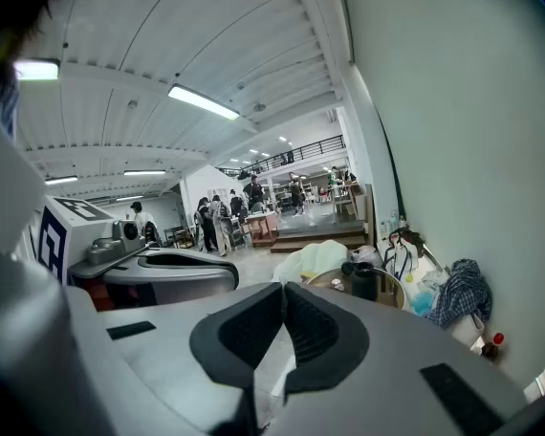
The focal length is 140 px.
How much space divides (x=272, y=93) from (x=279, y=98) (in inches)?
7.96

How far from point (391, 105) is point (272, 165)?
5.169m

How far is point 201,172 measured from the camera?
511.9cm

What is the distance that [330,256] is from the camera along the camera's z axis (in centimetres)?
134.0

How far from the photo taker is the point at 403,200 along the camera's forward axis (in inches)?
46.10

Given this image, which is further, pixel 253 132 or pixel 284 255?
pixel 253 132

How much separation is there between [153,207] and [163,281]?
22.175ft

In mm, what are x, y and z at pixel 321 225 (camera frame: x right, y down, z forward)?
(1104, 165, 3139)

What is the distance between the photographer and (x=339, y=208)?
3431 millimetres

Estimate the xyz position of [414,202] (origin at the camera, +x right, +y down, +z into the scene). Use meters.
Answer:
(1.153, -0.122, 0.870)

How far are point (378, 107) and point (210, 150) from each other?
13.519 feet

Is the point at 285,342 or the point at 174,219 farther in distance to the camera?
the point at 174,219

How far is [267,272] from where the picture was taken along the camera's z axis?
2.184 metres

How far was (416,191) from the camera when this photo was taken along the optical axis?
2.579 feet

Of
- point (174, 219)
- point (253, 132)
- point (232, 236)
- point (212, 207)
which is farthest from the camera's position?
point (174, 219)

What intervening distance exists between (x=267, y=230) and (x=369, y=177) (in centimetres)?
230.1

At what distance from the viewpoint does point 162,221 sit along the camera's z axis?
203.27 inches

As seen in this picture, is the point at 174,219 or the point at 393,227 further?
the point at 174,219

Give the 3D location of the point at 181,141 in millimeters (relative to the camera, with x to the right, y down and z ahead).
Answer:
(-2203, -1780, 2940)

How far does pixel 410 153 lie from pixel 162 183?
22.657 feet

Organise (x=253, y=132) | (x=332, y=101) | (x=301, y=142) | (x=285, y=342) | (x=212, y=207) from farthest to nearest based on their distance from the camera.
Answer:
(x=301, y=142) > (x=212, y=207) > (x=253, y=132) > (x=332, y=101) > (x=285, y=342)

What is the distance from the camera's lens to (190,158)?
3609 millimetres

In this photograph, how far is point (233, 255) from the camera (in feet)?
10.768
